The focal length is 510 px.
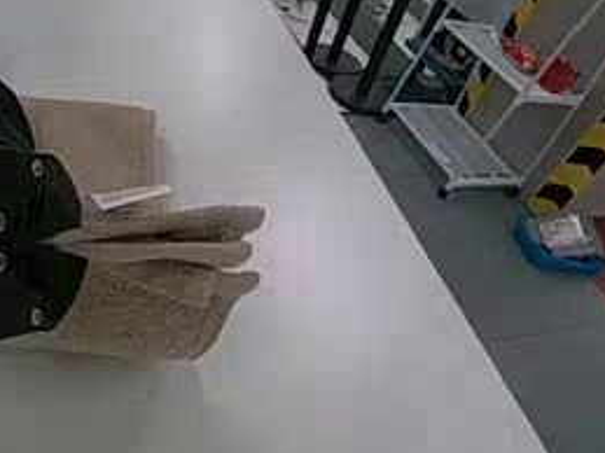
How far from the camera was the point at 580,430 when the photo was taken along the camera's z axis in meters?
1.47

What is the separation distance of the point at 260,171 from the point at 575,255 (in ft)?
5.90

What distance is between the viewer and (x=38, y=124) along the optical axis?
0.42 meters

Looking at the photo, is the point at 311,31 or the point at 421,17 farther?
the point at 421,17

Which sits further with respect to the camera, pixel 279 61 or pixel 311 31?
pixel 311 31

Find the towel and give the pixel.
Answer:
(153, 311)

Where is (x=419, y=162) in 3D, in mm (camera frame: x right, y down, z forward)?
(499, -277, 2256)

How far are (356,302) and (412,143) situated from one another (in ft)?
6.69

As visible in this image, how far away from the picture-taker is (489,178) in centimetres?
216.0

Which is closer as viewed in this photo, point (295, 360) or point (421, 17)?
point (295, 360)

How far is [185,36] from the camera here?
63.9 cm

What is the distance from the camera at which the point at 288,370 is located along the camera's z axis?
0.34 meters

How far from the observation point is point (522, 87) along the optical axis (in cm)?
183.5

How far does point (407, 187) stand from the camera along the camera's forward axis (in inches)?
81.73

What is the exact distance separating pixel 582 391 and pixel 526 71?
112.3 cm

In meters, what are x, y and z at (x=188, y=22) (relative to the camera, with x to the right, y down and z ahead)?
(-0.153, -0.272, 0.667)

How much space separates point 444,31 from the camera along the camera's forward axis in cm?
263.3

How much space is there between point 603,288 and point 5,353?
2188 millimetres
